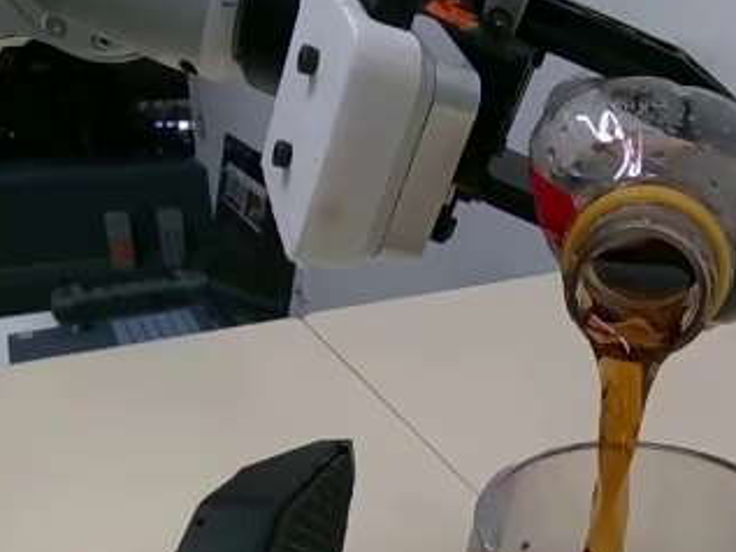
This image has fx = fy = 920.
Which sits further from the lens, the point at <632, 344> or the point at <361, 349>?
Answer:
the point at <361, 349>
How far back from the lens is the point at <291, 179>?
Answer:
approx. 19cm
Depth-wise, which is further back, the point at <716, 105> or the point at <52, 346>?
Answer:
the point at <52, 346>
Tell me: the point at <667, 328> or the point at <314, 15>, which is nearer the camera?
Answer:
the point at <667, 328>
